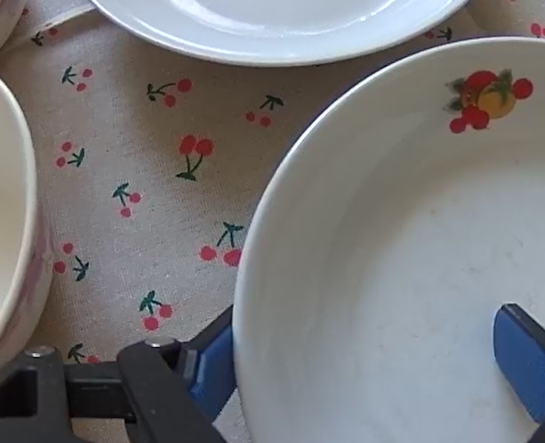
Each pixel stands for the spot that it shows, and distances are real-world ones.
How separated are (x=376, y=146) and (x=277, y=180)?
0.104ft

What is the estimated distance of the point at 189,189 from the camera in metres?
0.192

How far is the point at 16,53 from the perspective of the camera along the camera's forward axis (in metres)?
0.211

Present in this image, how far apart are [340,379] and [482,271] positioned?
0.053 meters

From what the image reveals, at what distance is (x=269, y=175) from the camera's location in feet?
0.630

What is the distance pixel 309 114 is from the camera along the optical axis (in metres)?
0.200

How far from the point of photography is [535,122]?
16.1cm

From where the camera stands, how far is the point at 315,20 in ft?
0.693

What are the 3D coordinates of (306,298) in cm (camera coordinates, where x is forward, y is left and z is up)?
(14.6, -0.9, -2.1)

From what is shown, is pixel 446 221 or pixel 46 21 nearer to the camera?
pixel 446 221

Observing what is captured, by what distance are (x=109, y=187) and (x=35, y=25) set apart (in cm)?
8.8

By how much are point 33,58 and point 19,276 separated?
121 millimetres

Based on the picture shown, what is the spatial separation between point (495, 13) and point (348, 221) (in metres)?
0.128

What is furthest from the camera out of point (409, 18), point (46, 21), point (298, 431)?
point (46, 21)

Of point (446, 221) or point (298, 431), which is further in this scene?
point (446, 221)

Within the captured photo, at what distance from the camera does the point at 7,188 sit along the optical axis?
7.25 inches

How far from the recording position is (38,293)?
15.2 cm

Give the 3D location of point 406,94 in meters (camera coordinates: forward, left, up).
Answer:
(0.153, -0.038, 0.037)

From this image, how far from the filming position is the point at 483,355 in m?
0.147

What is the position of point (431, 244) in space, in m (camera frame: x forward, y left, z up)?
(0.157, -0.046, -0.007)

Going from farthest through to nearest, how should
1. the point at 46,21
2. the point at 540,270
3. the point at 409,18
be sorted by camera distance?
1. the point at 46,21
2. the point at 409,18
3. the point at 540,270

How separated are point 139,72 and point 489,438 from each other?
0.177 m
